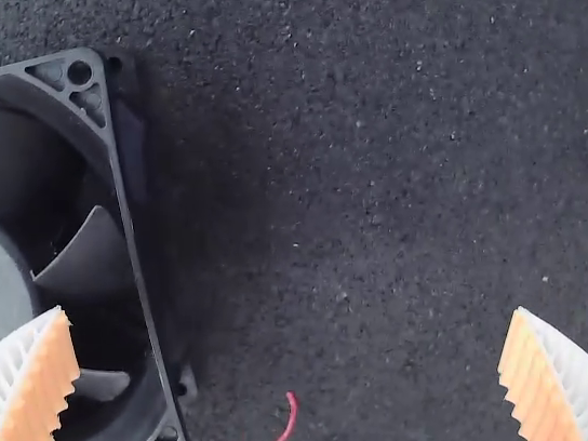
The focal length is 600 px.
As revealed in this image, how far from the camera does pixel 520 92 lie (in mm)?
136

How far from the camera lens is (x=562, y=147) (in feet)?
0.461

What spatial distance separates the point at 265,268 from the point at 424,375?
5.4 cm

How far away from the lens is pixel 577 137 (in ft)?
0.460

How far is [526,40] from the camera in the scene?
132mm

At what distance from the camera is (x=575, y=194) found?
14.4 cm

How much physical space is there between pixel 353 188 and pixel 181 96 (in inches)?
1.78

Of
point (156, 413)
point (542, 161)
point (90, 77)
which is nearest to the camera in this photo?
point (90, 77)

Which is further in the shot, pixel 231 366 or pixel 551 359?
pixel 231 366

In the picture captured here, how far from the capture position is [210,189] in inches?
5.36

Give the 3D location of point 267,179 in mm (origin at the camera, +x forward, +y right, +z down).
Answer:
(137, -6, -9)

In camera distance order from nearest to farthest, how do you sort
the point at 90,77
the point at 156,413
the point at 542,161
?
the point at 90,77, the point at 156,413, the point at 542,161

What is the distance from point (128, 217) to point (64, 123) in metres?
0.022

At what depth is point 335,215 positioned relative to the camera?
0.461ft

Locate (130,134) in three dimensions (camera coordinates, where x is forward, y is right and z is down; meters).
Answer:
(0.114, -0.032, -0.017)

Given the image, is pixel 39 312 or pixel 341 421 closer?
pixel 39 312

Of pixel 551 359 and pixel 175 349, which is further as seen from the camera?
pixel 175 349

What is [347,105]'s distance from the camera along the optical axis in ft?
0.438

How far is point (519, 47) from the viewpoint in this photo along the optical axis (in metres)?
0.133

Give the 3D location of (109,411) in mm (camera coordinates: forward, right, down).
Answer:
(124, -42, 43)

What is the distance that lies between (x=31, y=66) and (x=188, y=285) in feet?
0.223

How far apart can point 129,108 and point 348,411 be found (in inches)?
3.86
